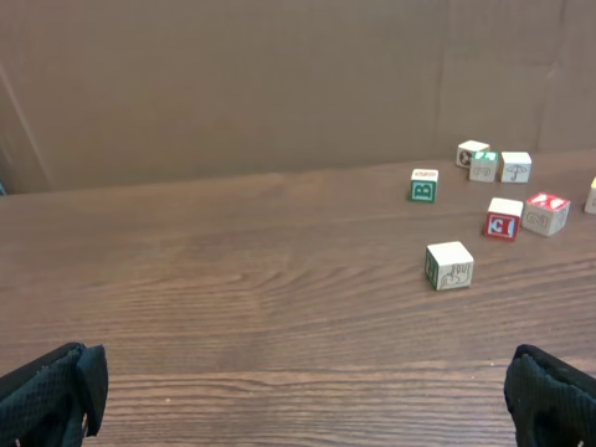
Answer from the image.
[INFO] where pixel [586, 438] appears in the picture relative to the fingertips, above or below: below
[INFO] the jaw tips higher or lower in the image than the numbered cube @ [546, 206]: lower
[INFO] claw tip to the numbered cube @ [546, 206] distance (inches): 15.6
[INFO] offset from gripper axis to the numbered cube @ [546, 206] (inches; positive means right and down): (9.9, 3.4)
